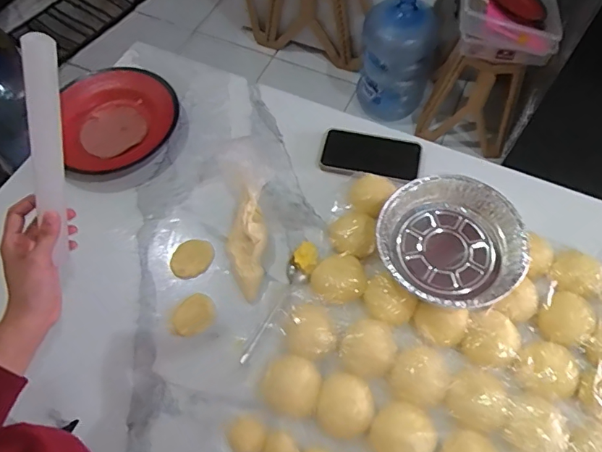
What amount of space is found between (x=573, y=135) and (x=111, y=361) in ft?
4.89

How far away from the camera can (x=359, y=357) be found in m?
0.54

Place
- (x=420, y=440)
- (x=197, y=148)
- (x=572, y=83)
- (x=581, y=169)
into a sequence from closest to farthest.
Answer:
(x=420, y=440) < (x=197, y=148) < (x=572, y=83) < (x=581, y=169)

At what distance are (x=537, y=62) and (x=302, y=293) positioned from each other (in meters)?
1.31

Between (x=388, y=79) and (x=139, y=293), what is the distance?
4.463 feet

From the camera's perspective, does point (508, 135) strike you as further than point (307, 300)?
Yes

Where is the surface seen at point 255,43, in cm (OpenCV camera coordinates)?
(-20.5, -82.5, 206.6)

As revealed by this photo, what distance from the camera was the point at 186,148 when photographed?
2.366ft

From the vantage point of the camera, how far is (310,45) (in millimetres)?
1959

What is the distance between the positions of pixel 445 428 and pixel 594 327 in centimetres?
22.1

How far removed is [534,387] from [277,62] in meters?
1.76

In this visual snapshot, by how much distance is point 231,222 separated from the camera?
2.090 feet

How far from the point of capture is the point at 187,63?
0.82m

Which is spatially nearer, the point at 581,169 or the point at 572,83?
the point at 572,83

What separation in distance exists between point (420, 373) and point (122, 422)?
35.1 cm

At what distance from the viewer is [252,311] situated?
0.59 metres

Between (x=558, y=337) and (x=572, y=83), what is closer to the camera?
(x=558, y=337)

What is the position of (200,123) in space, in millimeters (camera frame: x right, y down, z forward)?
(-165, -168, 748)

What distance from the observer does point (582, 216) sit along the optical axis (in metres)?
0.66

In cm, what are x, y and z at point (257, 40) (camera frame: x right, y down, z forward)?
(-19.5, -83.8, 206.5)

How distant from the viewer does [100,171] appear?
0.70 metres

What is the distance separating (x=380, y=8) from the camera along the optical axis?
1603 millimetres

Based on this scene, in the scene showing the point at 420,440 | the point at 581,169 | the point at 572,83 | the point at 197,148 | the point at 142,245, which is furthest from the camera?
the point at 581,169
